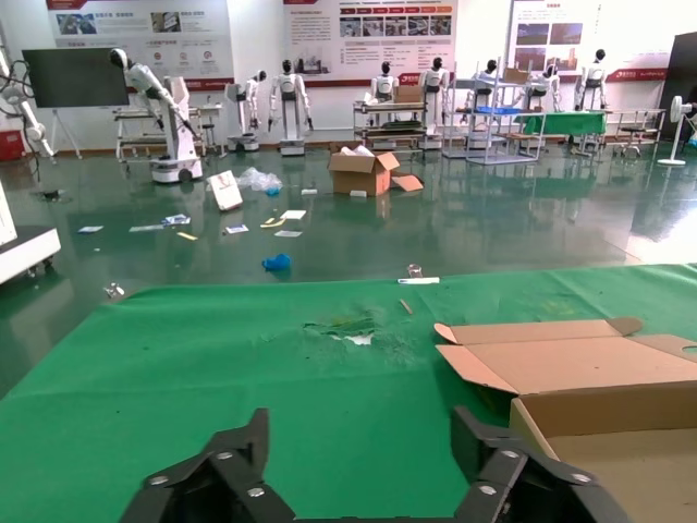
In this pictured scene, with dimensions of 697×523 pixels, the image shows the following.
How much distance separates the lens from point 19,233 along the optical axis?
2.51m

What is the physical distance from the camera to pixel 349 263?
9.349 feet

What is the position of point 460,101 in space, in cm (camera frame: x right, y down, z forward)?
(155.0, -212.9, 575.7)

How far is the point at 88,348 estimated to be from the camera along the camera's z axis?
1.912ft

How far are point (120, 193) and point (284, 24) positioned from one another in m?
3.07

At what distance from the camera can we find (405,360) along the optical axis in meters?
0.54

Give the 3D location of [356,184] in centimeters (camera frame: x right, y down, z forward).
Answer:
(11.1, -74.6, 427.8)

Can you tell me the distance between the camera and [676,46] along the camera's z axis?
18.294 ft

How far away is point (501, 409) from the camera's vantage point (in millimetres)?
447

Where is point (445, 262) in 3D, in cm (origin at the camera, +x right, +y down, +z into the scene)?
(65.5, 1.7, 279.0)

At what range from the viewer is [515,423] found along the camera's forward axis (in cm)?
36.6

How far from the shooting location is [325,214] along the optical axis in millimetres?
3771

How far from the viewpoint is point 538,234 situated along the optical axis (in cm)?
320.8

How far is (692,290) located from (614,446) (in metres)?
0.50

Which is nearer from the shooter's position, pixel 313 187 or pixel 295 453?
pixel 295 453

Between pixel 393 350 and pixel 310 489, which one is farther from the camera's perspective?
pixel 393 350

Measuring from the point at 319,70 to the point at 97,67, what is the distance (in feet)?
9.07

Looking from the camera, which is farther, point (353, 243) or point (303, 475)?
point (353, 243)

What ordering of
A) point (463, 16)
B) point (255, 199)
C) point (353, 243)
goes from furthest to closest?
point (463, 16), point (255, 199), point (353, 243)

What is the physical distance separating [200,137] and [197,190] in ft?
4.65

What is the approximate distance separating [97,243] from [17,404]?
307.0 centimetres

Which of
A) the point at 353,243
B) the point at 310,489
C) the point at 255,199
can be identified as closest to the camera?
the point at 310,489

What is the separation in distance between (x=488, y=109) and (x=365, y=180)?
194.3 cm
